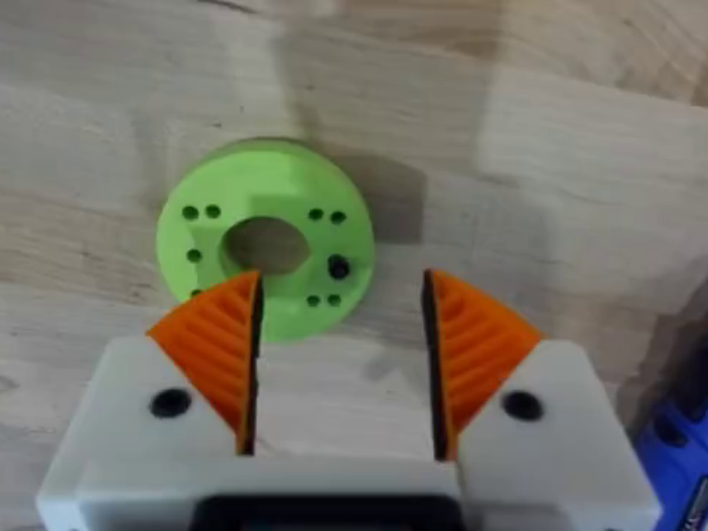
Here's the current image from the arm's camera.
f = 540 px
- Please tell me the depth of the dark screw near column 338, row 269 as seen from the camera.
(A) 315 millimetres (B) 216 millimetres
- B
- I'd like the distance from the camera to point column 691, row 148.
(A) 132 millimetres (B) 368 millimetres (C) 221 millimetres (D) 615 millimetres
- C
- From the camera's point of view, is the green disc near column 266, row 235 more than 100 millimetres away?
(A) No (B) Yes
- B
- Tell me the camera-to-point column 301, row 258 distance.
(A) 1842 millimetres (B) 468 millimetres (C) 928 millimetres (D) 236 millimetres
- D
